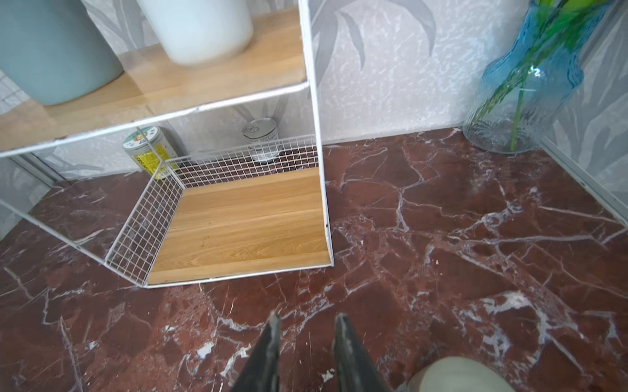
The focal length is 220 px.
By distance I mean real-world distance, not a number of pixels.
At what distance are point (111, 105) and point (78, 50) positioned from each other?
0.063 m

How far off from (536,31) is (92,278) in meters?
0.791

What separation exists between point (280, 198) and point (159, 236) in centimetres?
23.8

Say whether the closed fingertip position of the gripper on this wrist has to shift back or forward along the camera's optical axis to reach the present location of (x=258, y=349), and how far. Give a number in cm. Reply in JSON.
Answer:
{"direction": "back", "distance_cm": 2.2}

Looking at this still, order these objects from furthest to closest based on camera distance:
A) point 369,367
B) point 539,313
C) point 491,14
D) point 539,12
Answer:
point 491,14, point 539,12, point 539,313, point 369,367

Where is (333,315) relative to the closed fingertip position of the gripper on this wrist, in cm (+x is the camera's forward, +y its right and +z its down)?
(19.0, 3.4, 9.1)

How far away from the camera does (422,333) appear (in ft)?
0.846

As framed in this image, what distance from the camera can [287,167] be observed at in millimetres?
472

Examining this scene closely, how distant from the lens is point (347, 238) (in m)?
0.349

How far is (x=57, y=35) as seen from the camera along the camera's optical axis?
173mm

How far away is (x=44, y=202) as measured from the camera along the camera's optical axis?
1.788 ft

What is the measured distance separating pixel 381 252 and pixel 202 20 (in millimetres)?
316

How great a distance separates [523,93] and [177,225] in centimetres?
62.4

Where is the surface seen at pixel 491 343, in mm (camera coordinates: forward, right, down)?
(242, 203, 149)

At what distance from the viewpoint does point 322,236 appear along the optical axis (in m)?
0.345

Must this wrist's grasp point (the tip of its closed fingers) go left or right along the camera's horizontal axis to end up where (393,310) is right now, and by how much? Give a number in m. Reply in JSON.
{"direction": "right", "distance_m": 0.109}

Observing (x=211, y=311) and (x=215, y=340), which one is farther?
(x=211, y=311)

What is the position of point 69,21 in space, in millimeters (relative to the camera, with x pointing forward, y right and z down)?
(175, -188, -131)

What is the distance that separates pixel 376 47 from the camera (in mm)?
406

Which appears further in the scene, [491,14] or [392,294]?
[491,14]

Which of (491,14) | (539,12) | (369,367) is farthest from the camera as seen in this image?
(491,14)

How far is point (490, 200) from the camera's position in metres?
0.351

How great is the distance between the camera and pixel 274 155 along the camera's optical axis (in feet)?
1.608

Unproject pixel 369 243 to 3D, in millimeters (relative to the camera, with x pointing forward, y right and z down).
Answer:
(338, 96, 65)

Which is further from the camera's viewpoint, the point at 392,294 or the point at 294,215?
the point at 294,215

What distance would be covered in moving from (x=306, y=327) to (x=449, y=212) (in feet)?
0.891

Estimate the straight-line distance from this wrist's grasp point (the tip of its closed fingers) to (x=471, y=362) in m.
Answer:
0.168
